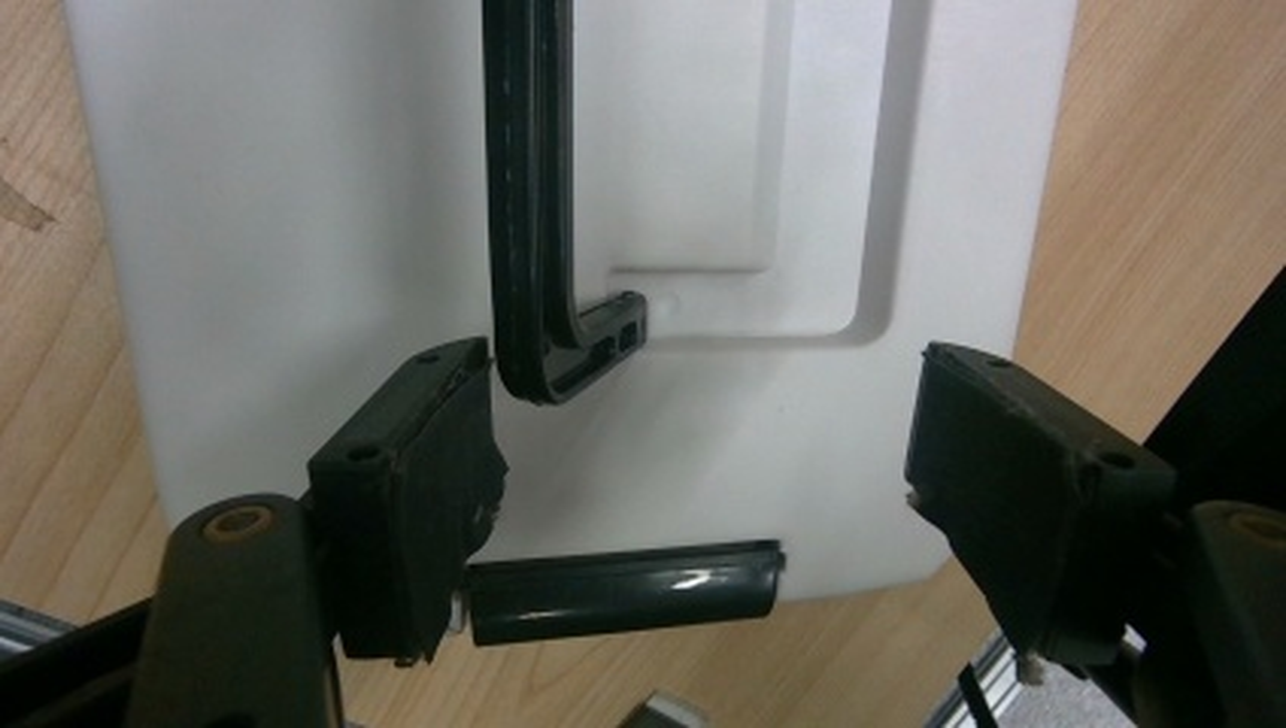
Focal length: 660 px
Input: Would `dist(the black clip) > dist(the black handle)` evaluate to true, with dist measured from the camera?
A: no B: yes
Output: B
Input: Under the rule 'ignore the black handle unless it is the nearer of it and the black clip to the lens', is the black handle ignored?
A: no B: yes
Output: A
